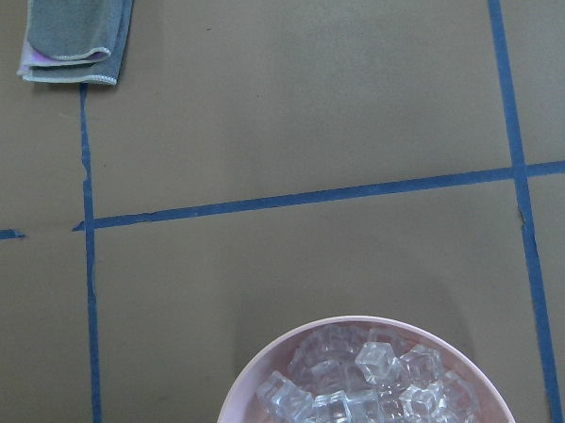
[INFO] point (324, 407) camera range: 31.9 centimetres
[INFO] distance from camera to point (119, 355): 42.4 centimetres
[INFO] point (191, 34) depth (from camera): 43.9 centimetres
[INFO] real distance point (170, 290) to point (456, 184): 28.0 centimetres
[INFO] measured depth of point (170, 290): 41.9 centimetres
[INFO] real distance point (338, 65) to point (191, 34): 15.2 centimetres
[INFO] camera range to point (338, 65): 40.5 centimetres
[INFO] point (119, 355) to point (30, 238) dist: 15.5 centimetres
